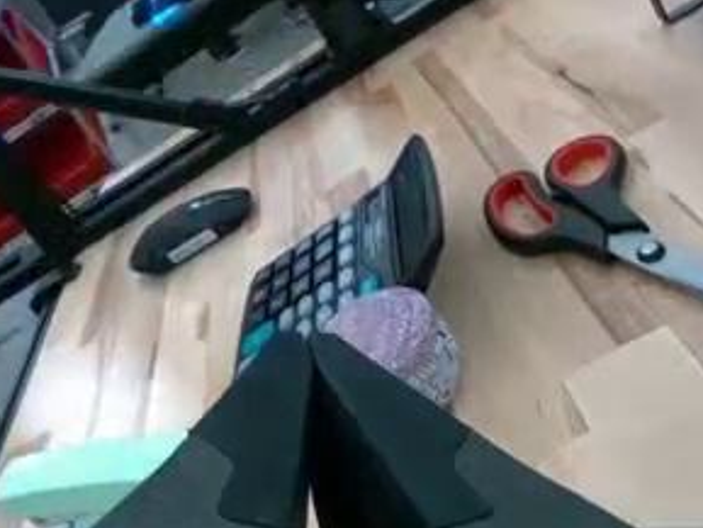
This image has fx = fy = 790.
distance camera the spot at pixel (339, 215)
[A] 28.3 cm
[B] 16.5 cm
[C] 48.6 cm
C

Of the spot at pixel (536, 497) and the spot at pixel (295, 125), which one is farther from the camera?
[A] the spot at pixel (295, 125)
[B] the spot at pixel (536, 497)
A

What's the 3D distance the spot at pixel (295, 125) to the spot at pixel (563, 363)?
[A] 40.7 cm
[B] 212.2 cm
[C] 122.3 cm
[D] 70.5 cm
A

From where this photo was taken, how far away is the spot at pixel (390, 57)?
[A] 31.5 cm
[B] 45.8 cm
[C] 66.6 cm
C

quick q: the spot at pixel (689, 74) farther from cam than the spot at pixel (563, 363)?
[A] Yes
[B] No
A

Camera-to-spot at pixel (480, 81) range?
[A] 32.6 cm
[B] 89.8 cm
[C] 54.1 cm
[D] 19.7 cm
C

